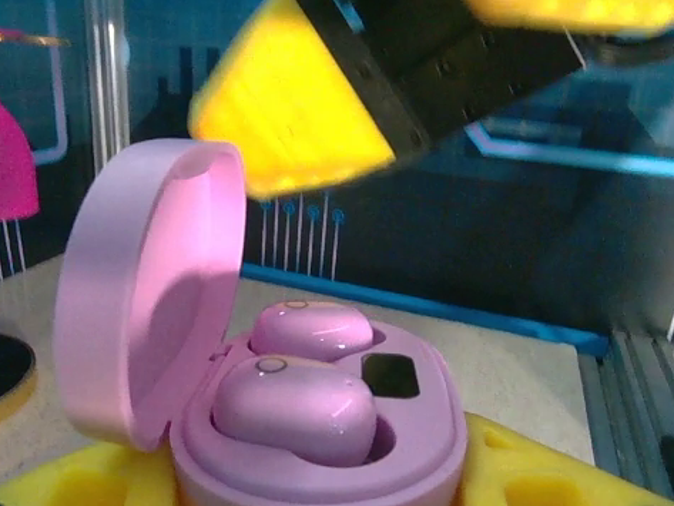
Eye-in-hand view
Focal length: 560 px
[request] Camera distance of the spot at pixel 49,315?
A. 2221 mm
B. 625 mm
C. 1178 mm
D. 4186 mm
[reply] B
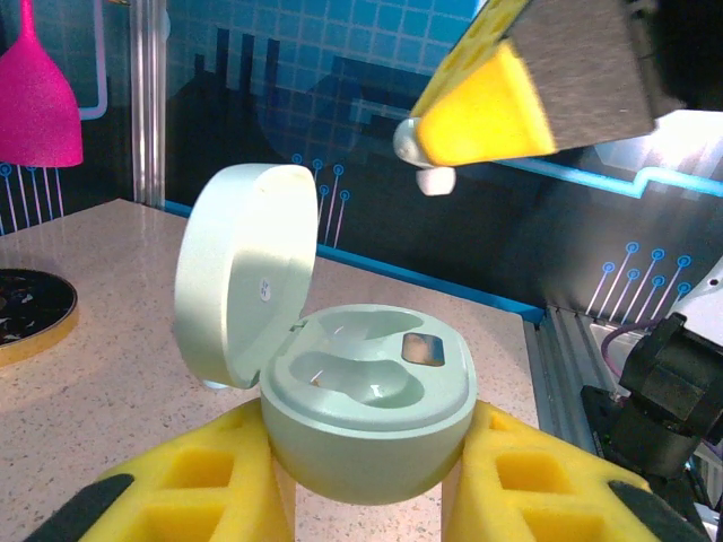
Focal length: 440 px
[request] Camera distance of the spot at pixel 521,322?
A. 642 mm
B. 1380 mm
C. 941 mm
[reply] A
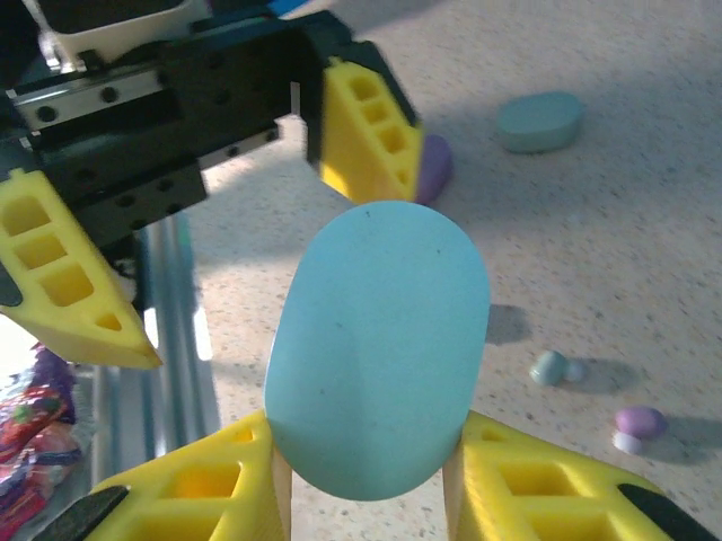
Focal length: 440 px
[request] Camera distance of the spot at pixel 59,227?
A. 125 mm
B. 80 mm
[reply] A
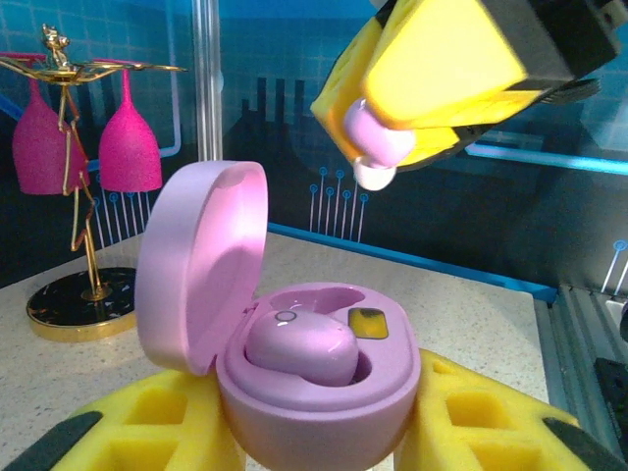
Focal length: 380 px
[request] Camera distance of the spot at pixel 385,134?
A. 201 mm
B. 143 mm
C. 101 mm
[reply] C
